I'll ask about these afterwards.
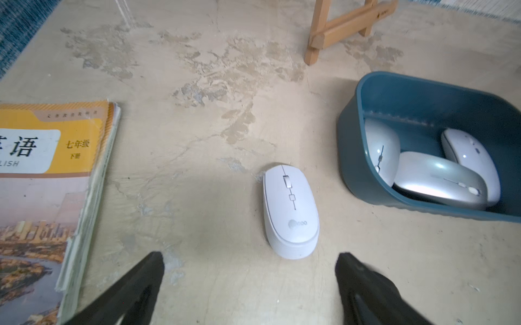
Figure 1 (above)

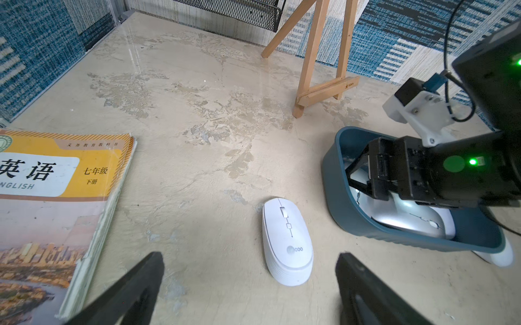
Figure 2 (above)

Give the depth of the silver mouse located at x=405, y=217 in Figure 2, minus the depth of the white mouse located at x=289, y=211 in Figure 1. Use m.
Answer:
0.080 meters
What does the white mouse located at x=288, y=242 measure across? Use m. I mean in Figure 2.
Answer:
0.059 meters
